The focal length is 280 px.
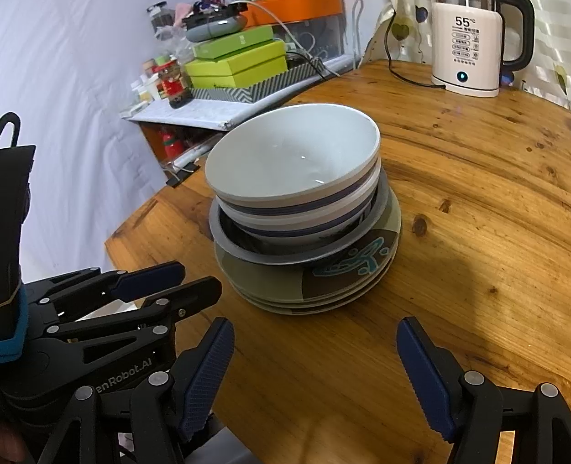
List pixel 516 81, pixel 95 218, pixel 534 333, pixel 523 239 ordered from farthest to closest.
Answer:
pixel 95 218 → pixel 516 81 → pixel 523 239 → pixel 534 333

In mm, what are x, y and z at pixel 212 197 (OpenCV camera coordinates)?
(-90, -42, 333)

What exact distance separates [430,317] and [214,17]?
0.691 meters

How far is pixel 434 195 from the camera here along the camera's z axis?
0.246 m

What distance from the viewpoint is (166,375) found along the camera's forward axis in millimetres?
73

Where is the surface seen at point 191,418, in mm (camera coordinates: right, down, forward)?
(-28, 52, 64)

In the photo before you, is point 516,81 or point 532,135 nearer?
point 532,135

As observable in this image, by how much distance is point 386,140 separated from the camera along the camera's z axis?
1.077 feet

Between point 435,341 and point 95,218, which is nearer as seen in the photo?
point 435,341

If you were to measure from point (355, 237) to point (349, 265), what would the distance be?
0.033 metres

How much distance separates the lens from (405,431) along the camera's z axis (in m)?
0.125

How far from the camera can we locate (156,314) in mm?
124

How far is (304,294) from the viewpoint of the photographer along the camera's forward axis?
0.572ft

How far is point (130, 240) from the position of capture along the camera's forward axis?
0.324m

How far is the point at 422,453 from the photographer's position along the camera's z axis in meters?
0.111

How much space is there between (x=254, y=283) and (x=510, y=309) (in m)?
0.191

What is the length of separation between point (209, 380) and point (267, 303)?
4.07 inches

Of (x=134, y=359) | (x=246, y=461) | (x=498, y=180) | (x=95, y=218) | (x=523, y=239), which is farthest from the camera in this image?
(x=95, y=218)

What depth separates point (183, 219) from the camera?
1.044 ft

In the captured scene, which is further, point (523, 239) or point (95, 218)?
point (95, 218)

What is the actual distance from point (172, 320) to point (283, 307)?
0.078m

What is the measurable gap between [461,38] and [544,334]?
47.6 cm

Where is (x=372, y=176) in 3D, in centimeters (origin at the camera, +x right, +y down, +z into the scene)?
(4.9, -3.2, 15.3)
